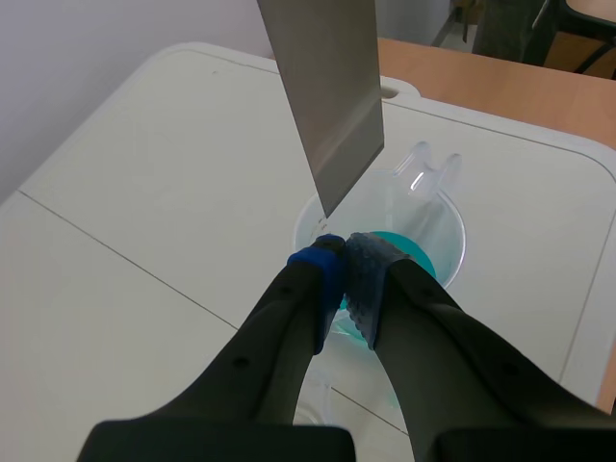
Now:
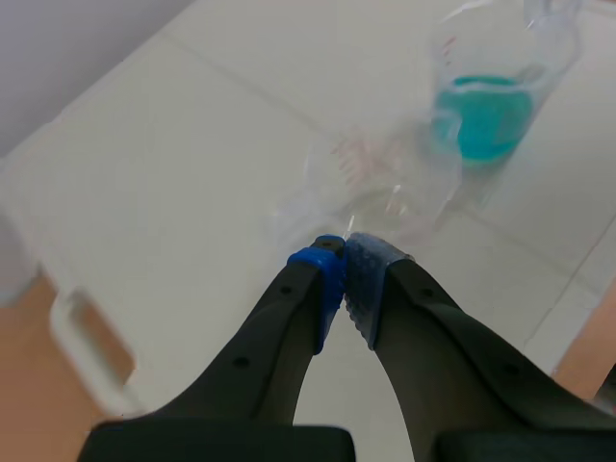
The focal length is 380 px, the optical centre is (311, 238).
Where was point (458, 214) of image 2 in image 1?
[379, 417]
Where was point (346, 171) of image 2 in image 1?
hidden
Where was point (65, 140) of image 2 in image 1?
out of view
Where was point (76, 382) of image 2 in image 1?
out of view
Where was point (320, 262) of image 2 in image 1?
on the gripper
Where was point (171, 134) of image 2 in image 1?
[42, 330]
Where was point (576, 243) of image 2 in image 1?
hidden
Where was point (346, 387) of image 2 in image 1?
out of view
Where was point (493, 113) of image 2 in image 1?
hidden
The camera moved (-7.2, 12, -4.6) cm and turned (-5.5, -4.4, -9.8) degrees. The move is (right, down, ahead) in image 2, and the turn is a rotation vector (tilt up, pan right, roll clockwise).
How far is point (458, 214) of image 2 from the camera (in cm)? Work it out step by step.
Same point in image 1: (379, 417)
Lens distortion: small
Corrected for the turn = (379, 417) rotated by (5.5, 4.4, 9.8) degrees = (378, 387)
Parallax in y = 387 - 214 = 173 px
Pixels from centre = 387 - 238 = 149 px
Depth = (focal length × move down - pixels from centre × move ahead) / parallax = (380 × 12 - 149 × (-4.6)) / 173 = (4560 - (-685.4)) / 173 = 5245.4 / 173 = 30.3 cm
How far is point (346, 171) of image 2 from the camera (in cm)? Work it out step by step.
Same point in image 1: hidden, so can't triangulate
Depth by eye ≈ 33.6 cm
